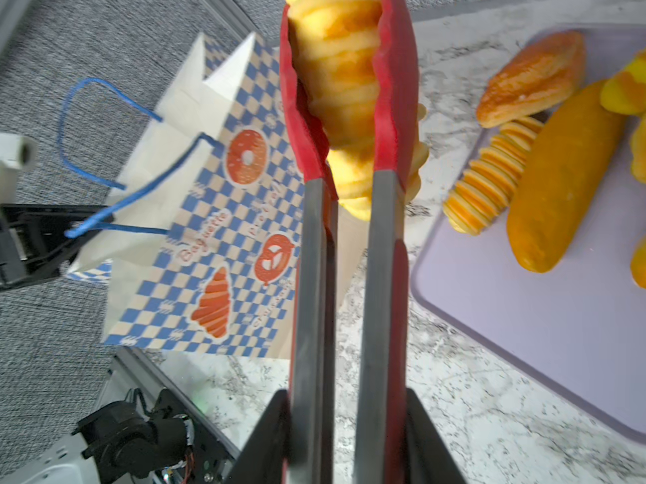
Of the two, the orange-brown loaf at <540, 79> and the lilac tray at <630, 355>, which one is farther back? orange-brown loaf
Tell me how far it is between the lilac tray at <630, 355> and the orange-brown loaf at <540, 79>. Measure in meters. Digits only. 0.278
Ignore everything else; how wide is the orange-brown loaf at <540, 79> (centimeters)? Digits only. 7.5
